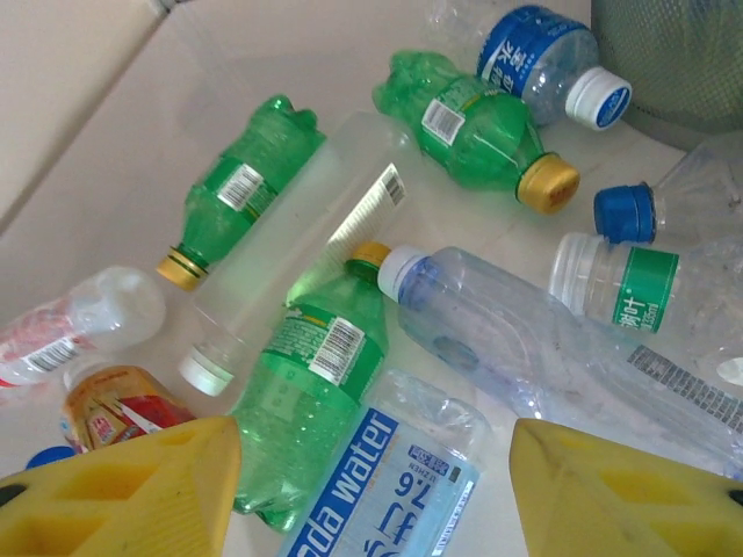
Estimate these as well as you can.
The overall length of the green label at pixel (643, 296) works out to 0.035 m.
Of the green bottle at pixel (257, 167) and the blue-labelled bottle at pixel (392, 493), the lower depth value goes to the blue-labelled bottle.
